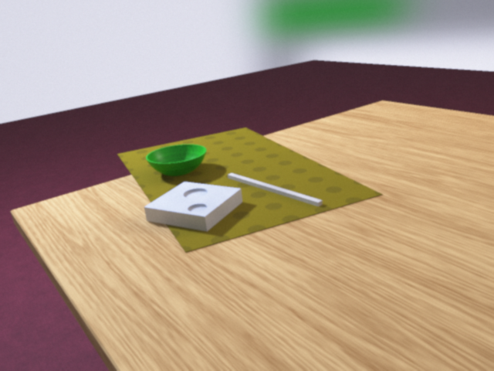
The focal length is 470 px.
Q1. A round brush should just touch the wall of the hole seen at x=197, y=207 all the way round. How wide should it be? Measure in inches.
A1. 1 inch

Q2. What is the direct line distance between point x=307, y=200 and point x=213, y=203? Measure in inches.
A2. 6 inches

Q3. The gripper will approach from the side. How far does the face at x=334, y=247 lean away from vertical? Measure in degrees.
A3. 90 deg

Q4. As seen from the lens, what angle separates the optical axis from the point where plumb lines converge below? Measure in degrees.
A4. 68 deg

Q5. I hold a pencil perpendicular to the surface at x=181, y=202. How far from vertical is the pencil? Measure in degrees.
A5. 0 deg

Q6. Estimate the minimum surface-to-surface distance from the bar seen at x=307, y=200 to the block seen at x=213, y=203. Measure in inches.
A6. 2 inches

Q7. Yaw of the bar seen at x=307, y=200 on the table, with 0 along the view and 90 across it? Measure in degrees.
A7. 41 deg

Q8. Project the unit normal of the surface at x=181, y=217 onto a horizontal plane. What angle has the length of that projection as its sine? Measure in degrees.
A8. 89 deg

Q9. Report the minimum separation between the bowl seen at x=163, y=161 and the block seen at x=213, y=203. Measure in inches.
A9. 3 inches

